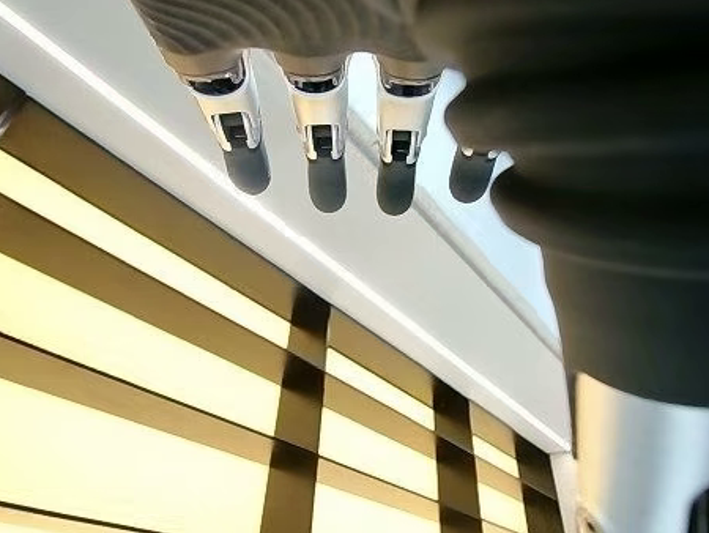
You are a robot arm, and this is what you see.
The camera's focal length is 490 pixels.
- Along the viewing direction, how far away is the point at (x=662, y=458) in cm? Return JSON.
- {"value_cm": 7.2}
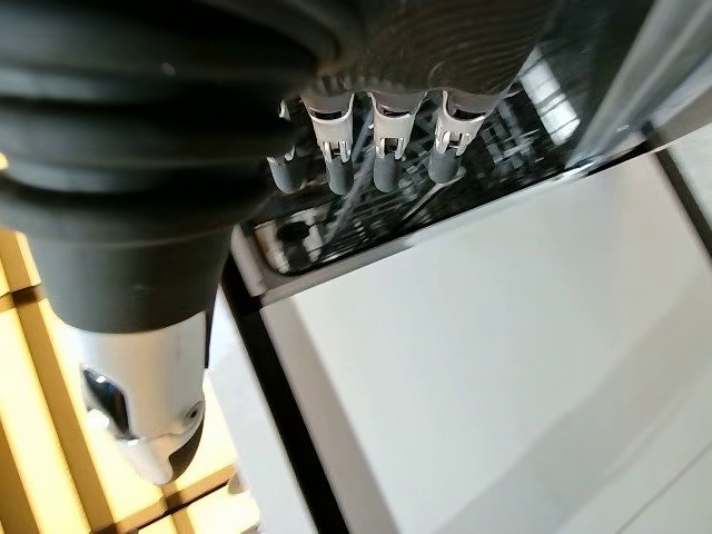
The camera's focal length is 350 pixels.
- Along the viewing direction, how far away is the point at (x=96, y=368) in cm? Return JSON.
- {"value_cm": 7.4}
